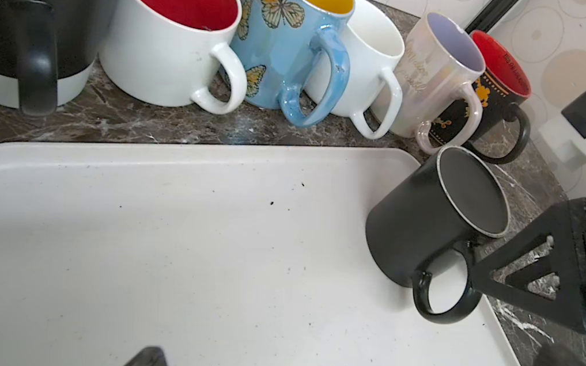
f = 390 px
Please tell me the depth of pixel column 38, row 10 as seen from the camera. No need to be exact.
About 20 cm.
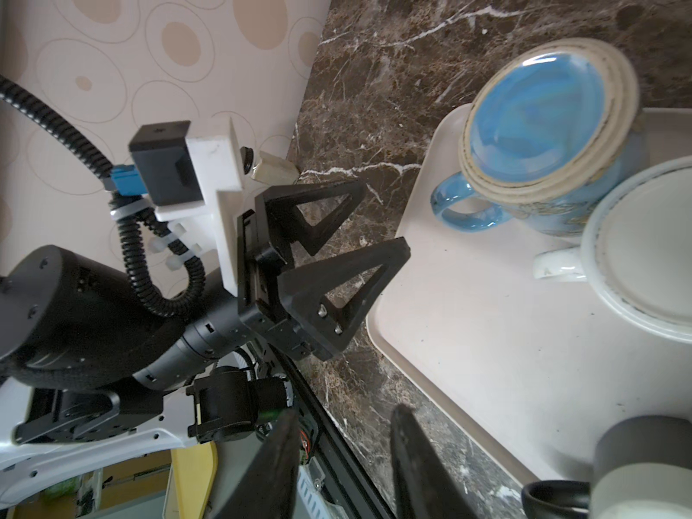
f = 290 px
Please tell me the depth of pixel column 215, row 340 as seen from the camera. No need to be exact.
About 20 cm.
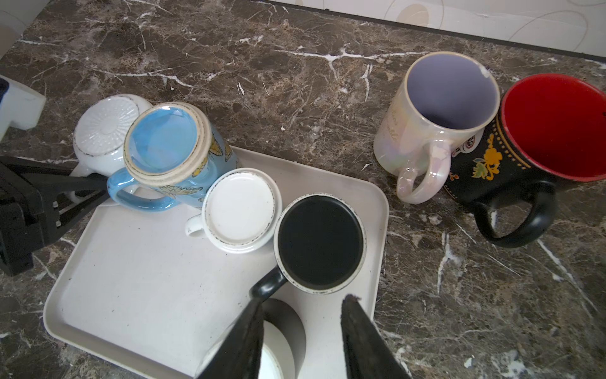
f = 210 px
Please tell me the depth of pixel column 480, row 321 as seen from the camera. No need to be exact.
About 24 cm.
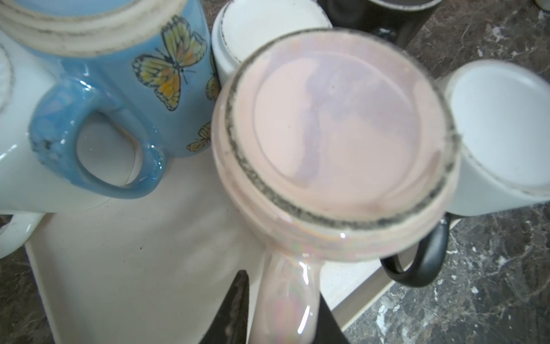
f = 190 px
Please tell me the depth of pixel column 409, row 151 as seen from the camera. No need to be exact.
About 6 cm.
